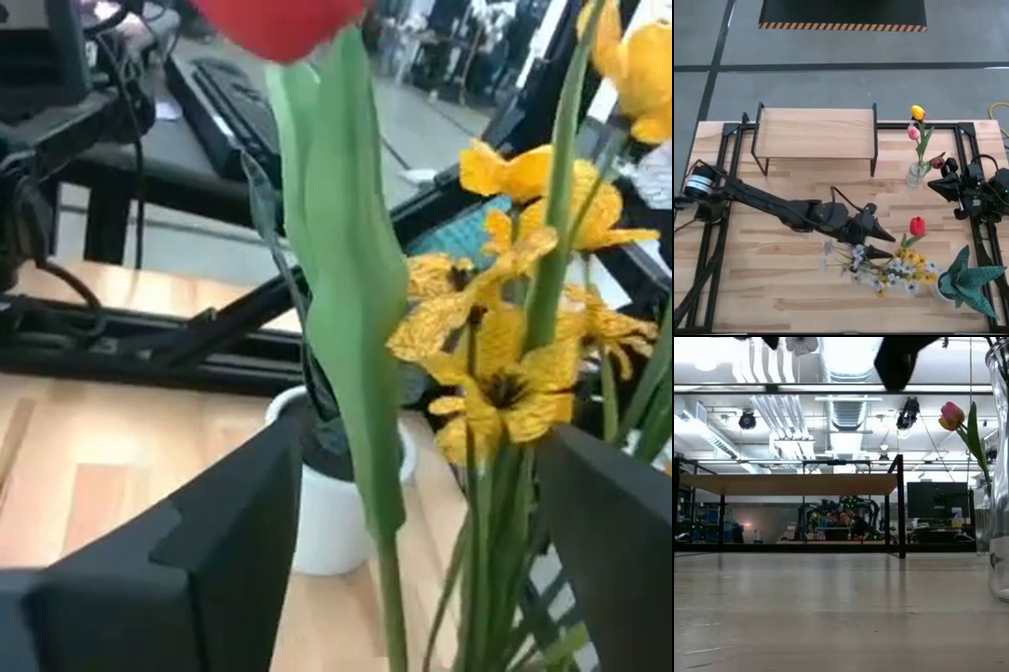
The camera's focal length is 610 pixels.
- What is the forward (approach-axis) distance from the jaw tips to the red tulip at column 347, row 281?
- 2.0 centimetres
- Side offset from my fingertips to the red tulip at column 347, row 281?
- 1.4 centimetres left
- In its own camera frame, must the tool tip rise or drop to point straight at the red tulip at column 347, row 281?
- up
